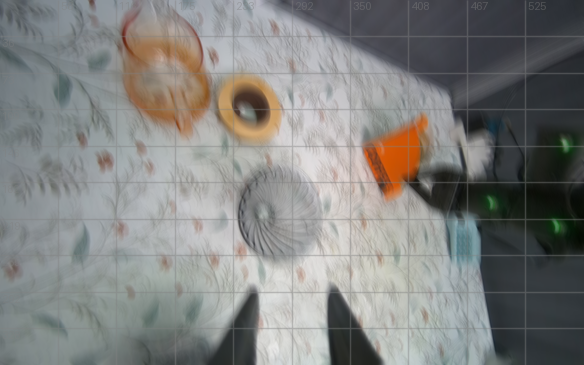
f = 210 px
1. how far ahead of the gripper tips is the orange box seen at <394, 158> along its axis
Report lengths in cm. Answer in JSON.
{"result_cm": 30.7}
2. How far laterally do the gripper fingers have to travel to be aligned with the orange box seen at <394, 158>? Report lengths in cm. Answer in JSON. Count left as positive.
{"left_cm": -20.2}
